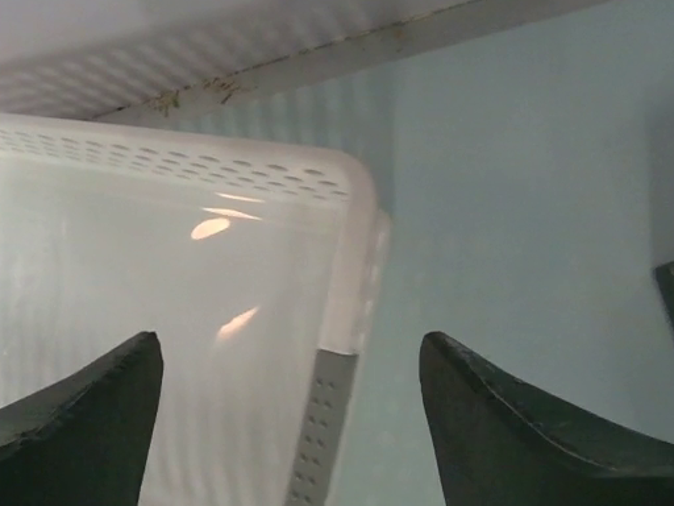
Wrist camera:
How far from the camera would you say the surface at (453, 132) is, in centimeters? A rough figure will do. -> 26 cm.
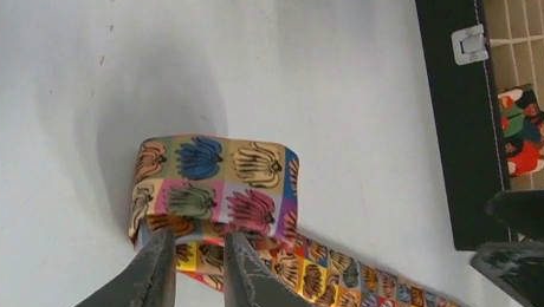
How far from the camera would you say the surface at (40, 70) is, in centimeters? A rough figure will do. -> 18 cm.
